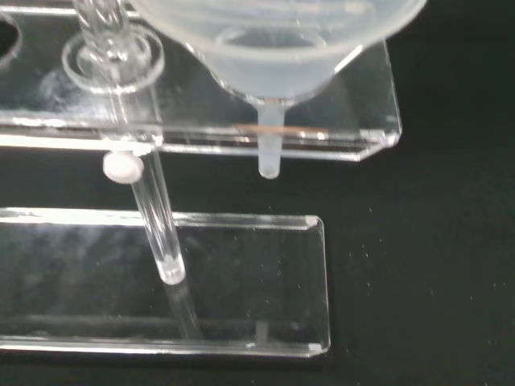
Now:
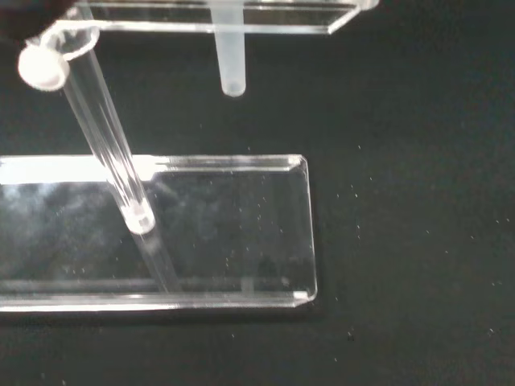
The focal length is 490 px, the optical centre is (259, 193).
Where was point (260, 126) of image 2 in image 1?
[280, 186]
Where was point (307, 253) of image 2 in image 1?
[322, 308]
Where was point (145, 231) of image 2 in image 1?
[176, 282]
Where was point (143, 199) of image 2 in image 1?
[178, 255]
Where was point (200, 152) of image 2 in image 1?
[226, 208]
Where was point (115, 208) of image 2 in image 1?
[151, 261]
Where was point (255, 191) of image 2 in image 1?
[275, 247]
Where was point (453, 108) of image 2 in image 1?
[455, 175]
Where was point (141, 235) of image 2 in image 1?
[172, 285]
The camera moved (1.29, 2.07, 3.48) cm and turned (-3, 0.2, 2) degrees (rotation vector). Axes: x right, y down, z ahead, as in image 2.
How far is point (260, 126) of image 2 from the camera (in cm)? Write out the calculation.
In image 1: (280, 186)
Lens distortion: small
Without the rotation = (280, 186) rotated by (3, -0.2, -2) degrees = (278, 160)
Shift in y = 160 − 126 = 34 px
Pixels from centre = 160 − 193 = -33 px
Depth = (focal length × move down − pixels from centre × move ahead) / shift = (490 × 2.07 − (-33) × 3.48) / 34 = (1014.3 − (-114.84)) / 34 = 1129.14 / 34 = 33.2 cm
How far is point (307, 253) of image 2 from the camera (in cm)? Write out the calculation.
In image 1: (322, 308)
Lens distortion: small
Without the rotation = (322, 308) rotated by (3, -0.2, -2) degrees = (323, 279)
Shift in y = 279 − 253 = 26 px
Pixels from centre = 279 − 193 = 86 px
Depth = (focal length × move down − pixels from centre × move ahead) / shift = (490 × 2.07 − 86 × 3.48) / 26 = (1014.3 − 299.28) / 26 = 715.02 / 26 = 27.5 cm
